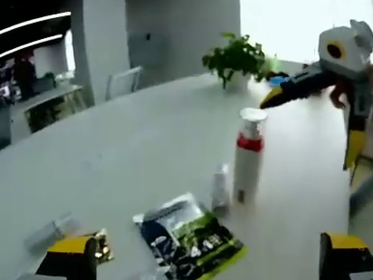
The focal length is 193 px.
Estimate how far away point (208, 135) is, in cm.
56.8
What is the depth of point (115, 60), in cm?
251.5
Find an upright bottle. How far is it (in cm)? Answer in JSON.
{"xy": [248, 155], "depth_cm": 26.5}
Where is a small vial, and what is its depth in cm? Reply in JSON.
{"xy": [221, 187], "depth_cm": 33.0}
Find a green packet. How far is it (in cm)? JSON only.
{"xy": [190, 242], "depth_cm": 26.3}
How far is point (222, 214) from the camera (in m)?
0.313
